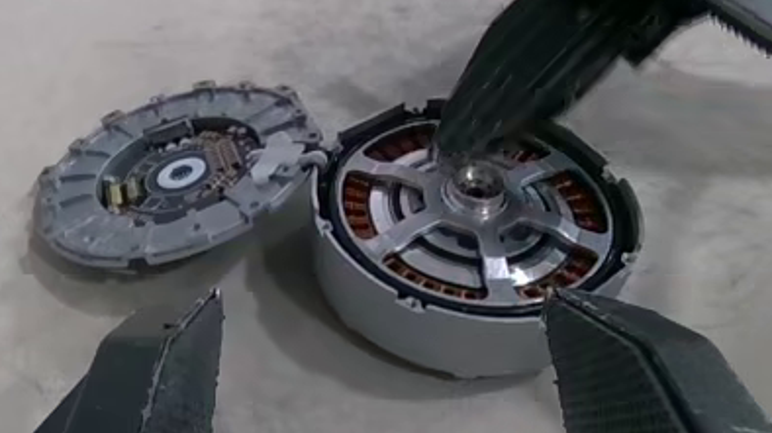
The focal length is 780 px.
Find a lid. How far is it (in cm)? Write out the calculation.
Position in the image: (173, 177)
Edge pixels: (35, 227), (313, 126)
Apparent size = √((313 − 35)² + (227 − 126)²) = 296 px
Real size ≈ 8.4 cm
Distance = focal length × real size / apparent size = 780 × 8.4 / 296 = 22.1 cm
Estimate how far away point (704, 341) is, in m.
0.080
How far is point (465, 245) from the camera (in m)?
0.197
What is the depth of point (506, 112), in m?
0.213
